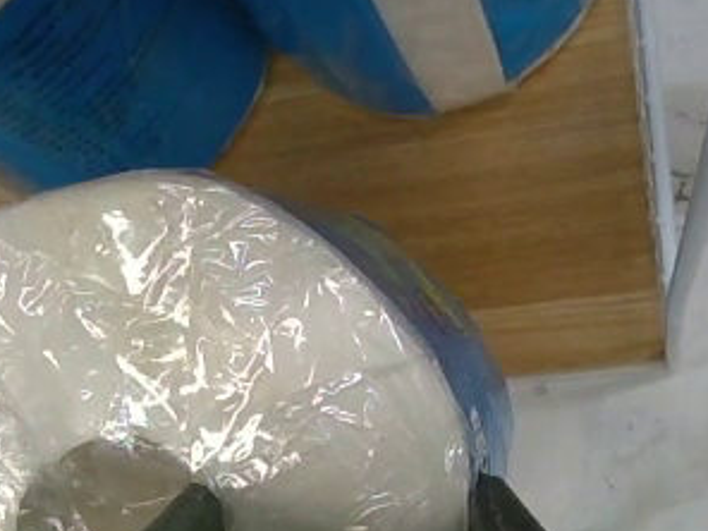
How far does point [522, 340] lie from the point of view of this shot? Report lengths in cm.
26.6 centimetres

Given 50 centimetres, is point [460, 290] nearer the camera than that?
Yes

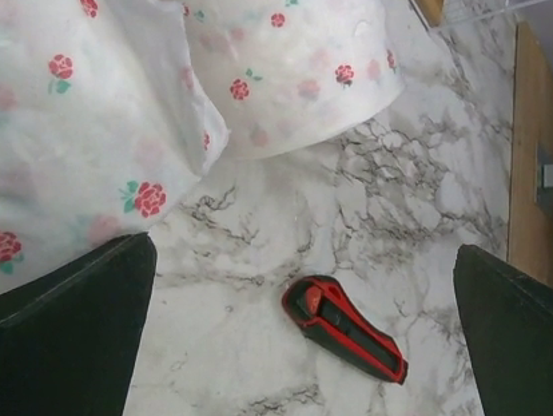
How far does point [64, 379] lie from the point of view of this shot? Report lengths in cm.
10.3 centimetres

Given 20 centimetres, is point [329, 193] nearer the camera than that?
No

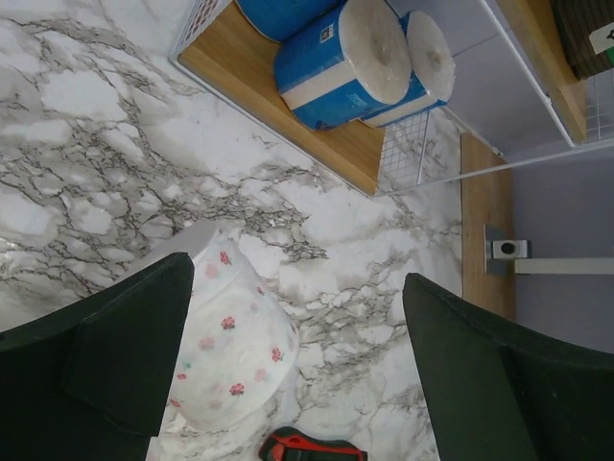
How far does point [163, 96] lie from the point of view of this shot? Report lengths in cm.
33.7 centimetres

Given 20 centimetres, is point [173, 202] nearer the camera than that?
No

